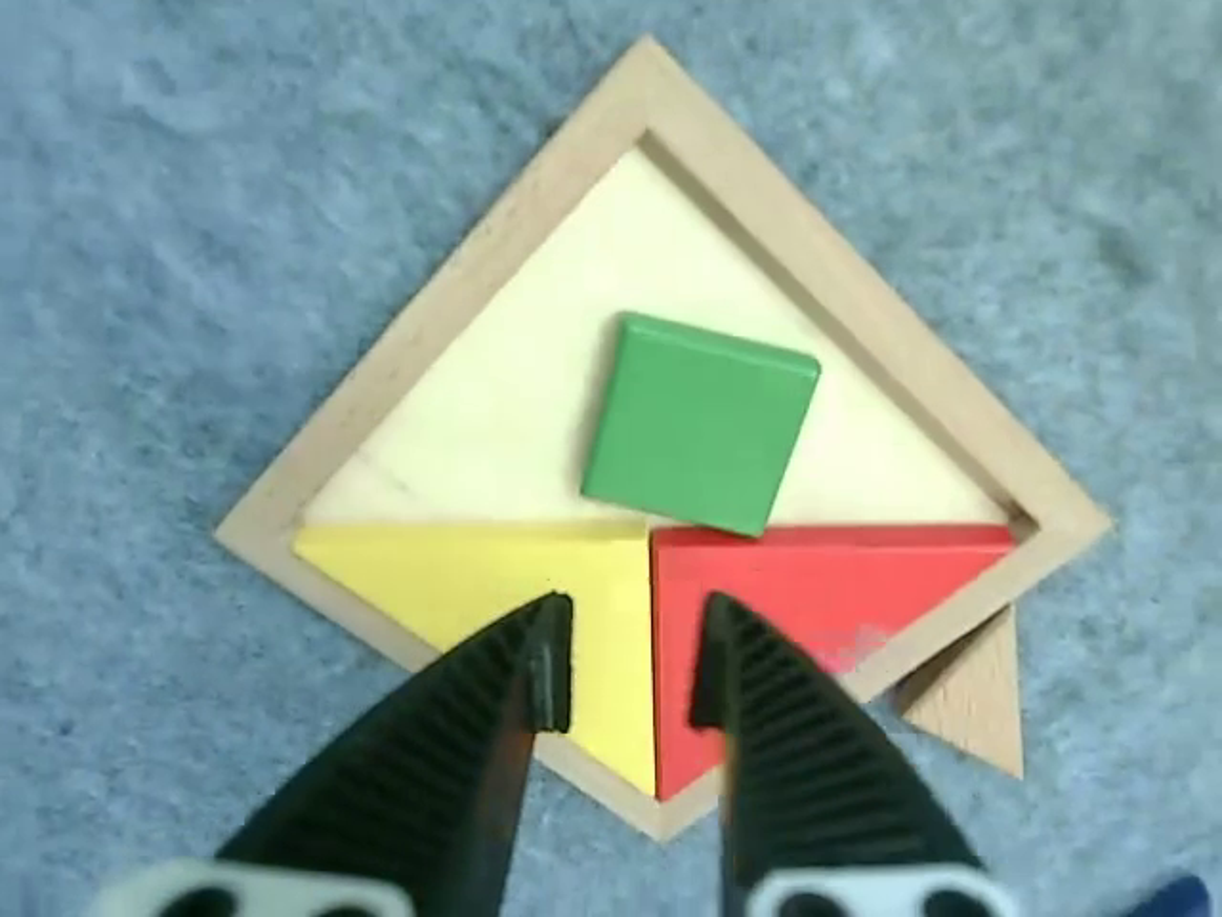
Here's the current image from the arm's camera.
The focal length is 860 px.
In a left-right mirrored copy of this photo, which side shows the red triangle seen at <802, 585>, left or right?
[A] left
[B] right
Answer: [A] left
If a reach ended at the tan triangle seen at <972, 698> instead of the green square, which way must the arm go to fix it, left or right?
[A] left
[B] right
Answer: [A] left
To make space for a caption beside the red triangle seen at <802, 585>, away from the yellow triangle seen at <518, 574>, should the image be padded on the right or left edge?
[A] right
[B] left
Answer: [A] right
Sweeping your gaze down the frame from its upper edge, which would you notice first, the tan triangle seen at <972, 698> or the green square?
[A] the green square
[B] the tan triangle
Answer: [A] the green square
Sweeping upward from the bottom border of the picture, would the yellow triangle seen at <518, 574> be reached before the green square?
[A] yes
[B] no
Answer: [A] yes
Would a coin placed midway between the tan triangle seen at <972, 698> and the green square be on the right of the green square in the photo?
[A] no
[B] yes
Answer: [B] yes
